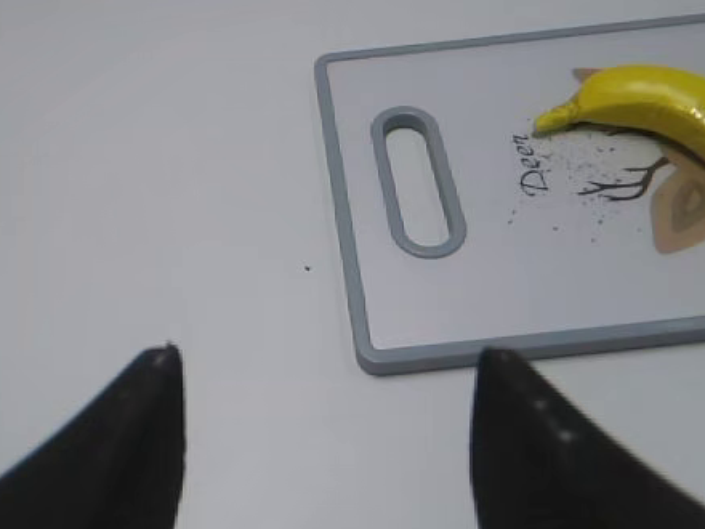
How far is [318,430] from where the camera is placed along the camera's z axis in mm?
366

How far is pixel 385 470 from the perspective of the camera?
0.354 meters

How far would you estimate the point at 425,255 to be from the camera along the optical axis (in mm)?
413

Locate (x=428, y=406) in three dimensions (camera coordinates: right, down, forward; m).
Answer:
(0.035, 0.065, 0.372)

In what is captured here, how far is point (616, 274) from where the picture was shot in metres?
0.403

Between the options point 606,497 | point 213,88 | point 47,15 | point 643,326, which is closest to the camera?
point 606,497

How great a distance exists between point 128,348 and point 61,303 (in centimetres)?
4.9

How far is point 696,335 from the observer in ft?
1.262

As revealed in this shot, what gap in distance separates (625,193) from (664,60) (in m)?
0.117

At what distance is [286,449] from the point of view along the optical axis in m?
0.360

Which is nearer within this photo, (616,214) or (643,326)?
(643,326)

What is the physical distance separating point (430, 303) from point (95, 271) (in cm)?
17.9

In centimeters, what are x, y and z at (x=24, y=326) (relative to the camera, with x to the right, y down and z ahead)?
(-16.8, 3.2, 40.2)

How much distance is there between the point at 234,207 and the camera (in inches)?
17.45

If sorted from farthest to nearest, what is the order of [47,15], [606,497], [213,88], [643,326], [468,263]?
[47,15], [213,88], [468,263], [643,326], [606,497]

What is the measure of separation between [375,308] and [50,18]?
1.130ft

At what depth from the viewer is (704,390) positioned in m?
0.373

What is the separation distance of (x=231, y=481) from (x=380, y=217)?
0.523 feet

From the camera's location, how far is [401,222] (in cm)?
42.8

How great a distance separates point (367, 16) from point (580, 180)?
7.80 inches

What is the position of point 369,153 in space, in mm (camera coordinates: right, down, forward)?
(10, -66, 460)

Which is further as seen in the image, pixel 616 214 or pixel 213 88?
pixel 213 88

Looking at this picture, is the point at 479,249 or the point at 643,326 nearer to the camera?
the point at 643,326
